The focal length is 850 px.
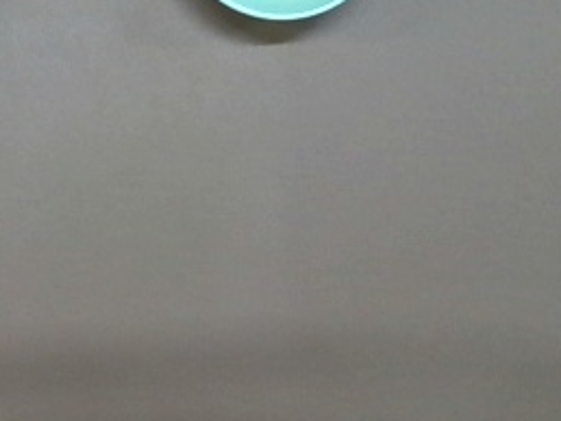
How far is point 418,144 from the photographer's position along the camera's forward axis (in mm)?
601

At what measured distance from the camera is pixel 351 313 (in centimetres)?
59.8

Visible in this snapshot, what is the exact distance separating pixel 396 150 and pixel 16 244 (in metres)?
0.268

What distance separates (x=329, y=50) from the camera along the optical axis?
0.586 metres

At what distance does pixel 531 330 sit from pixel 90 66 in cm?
35.6

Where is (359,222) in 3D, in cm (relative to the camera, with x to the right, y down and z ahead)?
(5.2, 0.8, 59.6)

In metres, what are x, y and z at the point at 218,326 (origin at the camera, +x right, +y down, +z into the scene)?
(-0.044, 0.080, 0.582)

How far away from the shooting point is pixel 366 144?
594mm

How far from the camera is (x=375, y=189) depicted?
1.958 ft

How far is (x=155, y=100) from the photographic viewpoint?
1.857 ft

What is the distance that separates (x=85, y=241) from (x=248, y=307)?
0.395 ft

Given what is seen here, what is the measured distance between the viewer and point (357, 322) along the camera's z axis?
59.9cm

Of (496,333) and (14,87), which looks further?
(496,333)

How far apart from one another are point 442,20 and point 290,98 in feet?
0.383

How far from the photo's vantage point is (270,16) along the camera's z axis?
0.523m

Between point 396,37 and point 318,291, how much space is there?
181 millimetres

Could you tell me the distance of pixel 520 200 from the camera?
24.26 inches

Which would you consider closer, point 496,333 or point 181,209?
point 181,209

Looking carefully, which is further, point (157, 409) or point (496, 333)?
point (496, 333)

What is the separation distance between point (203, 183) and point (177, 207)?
0.024 metres

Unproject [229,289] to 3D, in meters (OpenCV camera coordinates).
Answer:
(-0.036, 0.054, 0.582)
